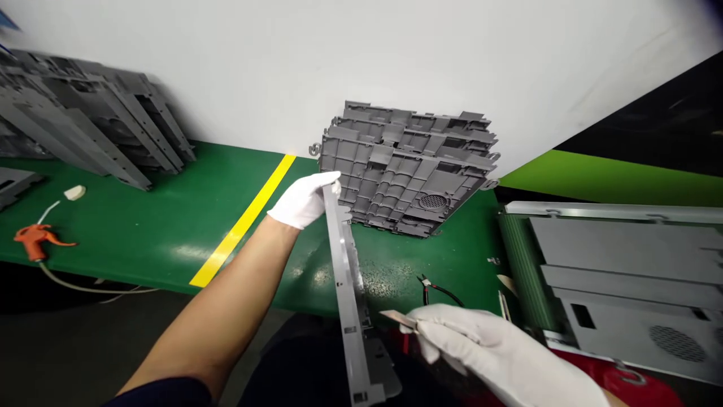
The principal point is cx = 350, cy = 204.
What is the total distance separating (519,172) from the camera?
0.96 meters

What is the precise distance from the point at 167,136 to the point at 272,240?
29.63 inches

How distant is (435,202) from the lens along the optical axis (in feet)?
1.65

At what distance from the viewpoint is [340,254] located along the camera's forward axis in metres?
0.21

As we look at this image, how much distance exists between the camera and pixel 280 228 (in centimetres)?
26.9

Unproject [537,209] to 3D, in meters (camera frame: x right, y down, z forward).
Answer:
(0.590, 0.020, 0.566)

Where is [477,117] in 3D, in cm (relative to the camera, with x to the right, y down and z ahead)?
(33.8, -30.9, 47.9)

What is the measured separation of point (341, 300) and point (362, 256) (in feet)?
1.37

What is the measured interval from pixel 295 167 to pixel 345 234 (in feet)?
1.74

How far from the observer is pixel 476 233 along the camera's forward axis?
2.297 ft

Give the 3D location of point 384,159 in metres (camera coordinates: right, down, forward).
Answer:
(0.083, -0.146, 0.435)

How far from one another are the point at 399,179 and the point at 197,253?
0.68 m

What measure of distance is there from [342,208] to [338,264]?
0.303ft

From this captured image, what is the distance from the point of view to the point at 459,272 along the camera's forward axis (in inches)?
23.47

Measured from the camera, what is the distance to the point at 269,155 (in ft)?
2.67

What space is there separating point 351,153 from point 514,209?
1.976 feet

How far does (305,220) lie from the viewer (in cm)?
29.0

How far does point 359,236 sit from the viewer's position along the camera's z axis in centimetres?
61.4
